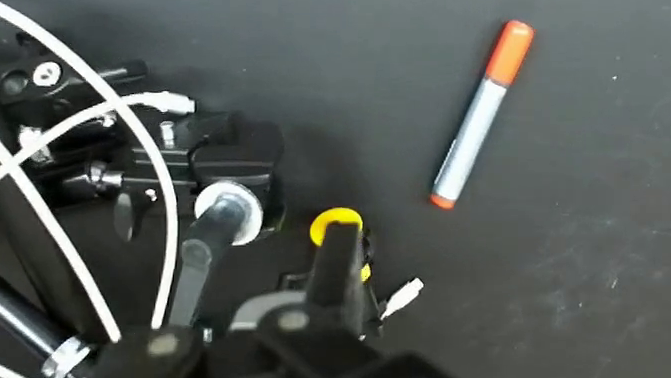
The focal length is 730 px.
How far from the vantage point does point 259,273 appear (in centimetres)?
52.9

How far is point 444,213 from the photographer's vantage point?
50.7 cm

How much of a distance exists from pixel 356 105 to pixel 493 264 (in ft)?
0.513

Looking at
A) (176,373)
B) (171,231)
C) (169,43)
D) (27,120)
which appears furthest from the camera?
(169,43)

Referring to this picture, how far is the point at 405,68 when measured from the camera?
462 mm

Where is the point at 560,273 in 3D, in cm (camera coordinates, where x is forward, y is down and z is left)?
(52.6, 6.2, -16.5)

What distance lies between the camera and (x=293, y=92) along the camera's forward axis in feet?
1.545

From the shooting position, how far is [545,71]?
460 millimetres

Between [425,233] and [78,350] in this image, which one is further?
[425,233]

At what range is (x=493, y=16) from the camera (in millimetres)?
446

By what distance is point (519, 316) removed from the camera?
54.3 cm

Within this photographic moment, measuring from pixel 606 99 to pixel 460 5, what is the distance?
118 millimetres

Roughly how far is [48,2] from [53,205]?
12.0 centimetres

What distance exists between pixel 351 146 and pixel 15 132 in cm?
19.4

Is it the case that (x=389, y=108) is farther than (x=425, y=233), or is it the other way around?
(x=425, y=233)

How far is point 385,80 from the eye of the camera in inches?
18.35

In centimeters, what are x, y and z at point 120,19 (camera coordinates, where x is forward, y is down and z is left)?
(45.5, -10.2, 12.7)

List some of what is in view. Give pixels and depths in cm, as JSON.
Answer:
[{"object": "pen", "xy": [480, 120], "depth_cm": 46.0}]
